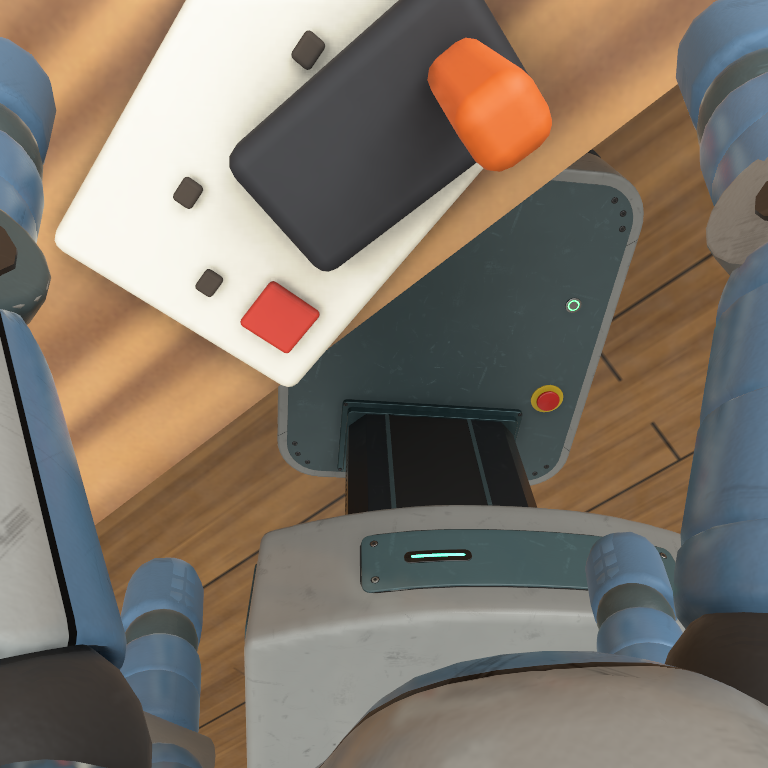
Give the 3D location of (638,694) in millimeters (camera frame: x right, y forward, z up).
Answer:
(13, 32, -15)

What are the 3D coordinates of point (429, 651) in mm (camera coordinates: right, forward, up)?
(23, 339, -138)

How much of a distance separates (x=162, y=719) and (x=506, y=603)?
0.224 m

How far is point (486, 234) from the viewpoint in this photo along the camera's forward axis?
83.0 centimetres

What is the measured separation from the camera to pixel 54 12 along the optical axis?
25.2 cm

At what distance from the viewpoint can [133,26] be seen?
255 millimetres

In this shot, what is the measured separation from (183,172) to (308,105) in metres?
0.067

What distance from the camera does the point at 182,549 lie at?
1464 mm

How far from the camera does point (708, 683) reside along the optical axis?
3.4 centimetres

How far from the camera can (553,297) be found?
2.893ft

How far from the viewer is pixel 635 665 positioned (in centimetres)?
3.6

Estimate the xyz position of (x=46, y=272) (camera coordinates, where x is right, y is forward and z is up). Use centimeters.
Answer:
(-4.1, 7.9, 1.3)

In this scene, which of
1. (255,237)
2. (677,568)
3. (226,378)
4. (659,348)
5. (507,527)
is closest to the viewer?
(677,568)

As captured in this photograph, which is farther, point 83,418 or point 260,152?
point 83,418

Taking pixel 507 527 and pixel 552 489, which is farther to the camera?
pixel 552 489

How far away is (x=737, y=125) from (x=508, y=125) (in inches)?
3.18

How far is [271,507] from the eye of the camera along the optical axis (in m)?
1.406

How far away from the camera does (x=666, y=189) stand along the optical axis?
106.3cm

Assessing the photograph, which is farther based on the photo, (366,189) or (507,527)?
(507,527)

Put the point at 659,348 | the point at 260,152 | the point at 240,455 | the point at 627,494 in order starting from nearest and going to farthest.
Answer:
the point at 260,152
the point at 659,348
the point at 240,455
the point at 627,494

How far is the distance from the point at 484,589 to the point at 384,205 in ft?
0.653

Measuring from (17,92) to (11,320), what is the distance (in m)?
0.054

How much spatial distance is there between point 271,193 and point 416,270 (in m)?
0.088
